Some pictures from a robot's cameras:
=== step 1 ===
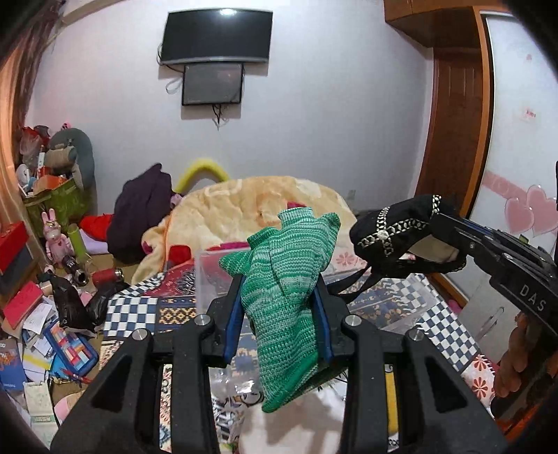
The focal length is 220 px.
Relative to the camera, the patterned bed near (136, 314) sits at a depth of 9.0 inches.
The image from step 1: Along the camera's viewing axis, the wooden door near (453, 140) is 56.3 inches out.
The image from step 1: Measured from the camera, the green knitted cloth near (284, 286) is 3.7 inches away.
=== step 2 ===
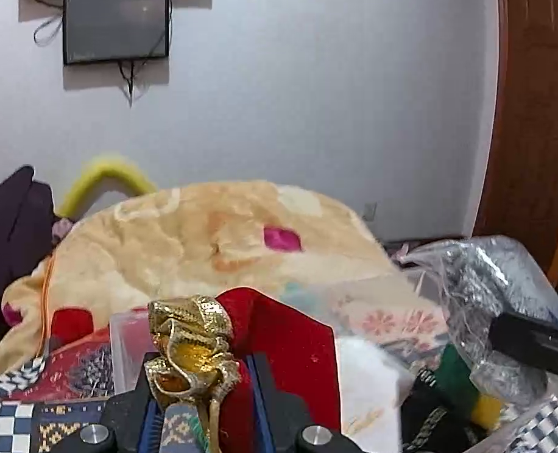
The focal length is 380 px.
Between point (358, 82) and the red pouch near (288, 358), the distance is 69.1 inches.
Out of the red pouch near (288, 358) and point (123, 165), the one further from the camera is point (123, 165).
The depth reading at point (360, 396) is 7.1 inches.
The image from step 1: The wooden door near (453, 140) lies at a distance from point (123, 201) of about 99.1 inches.
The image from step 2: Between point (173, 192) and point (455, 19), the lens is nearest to point (173, 192).
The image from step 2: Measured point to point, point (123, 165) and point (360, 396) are 56.1 inches apart.
